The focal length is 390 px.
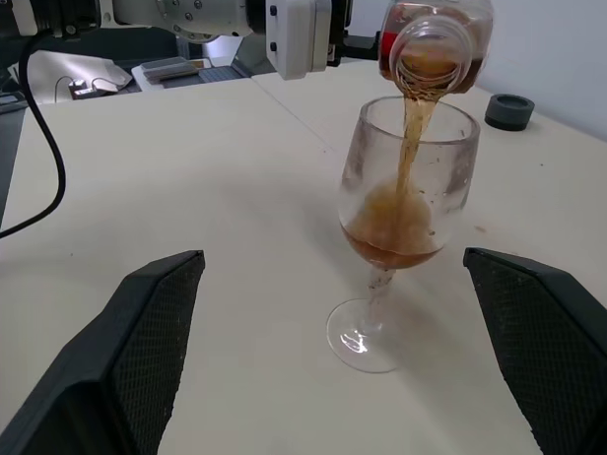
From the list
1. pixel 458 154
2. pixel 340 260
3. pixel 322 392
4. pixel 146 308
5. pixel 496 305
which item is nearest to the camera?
pixel 146 308

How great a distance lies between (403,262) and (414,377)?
0.316ft

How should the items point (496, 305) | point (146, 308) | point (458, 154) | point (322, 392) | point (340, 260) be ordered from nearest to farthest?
point (146, 308), point (496, 305), point (458, 154), point (322, 392), point (340, 260)

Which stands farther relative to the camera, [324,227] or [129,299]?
[324,227]

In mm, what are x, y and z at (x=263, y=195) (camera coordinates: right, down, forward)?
(-45, -36, 440)

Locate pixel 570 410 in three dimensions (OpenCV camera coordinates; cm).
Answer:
(4.5, 3.1, 6.6)

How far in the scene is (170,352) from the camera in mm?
77

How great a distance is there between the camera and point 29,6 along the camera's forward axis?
247 mm

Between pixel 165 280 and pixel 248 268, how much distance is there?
27.5 centimetres

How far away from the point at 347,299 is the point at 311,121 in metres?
0.364

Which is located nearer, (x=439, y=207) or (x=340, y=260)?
(x=439, y=207)

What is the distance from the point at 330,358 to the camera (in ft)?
0.917

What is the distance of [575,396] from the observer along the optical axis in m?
0.064

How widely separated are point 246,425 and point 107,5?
303 mm

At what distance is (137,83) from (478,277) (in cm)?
130.7

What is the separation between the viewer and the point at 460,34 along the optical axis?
0.626 feet

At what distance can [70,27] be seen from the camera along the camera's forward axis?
0.873 feet

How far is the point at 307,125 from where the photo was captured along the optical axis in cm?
59.3

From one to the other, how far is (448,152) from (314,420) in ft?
0.589

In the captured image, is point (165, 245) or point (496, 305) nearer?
point (496, 305)

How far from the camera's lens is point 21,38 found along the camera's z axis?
25.6 cm

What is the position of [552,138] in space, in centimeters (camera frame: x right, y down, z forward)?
(37.6, -13.5, 58.6)

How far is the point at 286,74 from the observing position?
0.236m
